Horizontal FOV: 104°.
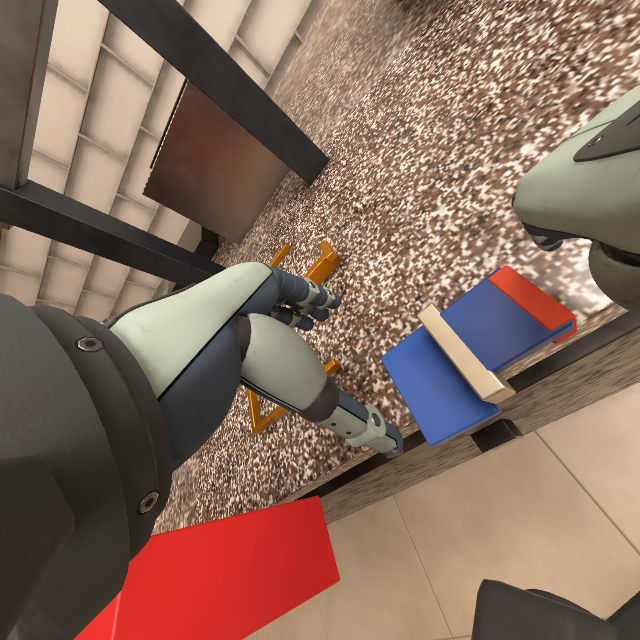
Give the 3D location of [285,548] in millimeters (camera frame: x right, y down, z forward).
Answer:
(-31, 204, 222)

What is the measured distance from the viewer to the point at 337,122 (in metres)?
0.507

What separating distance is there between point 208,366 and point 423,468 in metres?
0.612

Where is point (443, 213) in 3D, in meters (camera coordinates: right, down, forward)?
(0.135, -0.116, 0.272)

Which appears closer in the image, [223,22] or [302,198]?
[302,198]

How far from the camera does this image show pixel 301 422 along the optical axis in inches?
13.12

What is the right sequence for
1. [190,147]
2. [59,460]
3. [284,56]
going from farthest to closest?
1. [284,56]
2. [190,147]
3. [59,460]

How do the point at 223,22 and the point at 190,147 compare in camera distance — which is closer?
the point at 190,147

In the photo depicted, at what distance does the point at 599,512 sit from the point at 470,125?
1.022 m

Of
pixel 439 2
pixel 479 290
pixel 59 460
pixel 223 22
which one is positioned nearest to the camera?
pixel 59 460

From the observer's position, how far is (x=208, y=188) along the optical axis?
0.588 metres

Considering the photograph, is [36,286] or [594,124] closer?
[594,124]

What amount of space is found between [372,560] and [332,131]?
1.503 metres

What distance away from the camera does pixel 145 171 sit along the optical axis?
106.6cm

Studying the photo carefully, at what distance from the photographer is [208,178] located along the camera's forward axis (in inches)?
22.58

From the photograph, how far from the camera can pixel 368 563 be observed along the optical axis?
104.8 cm

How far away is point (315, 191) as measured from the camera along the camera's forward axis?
1.604 feet

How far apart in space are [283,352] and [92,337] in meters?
0.047

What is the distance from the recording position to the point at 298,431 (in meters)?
0.332

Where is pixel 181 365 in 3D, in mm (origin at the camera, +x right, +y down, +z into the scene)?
(-33, 11, 58)

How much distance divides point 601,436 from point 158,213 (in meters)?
1.851

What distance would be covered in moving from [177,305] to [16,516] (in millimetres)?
55

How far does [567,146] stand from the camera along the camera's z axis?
0.283ft
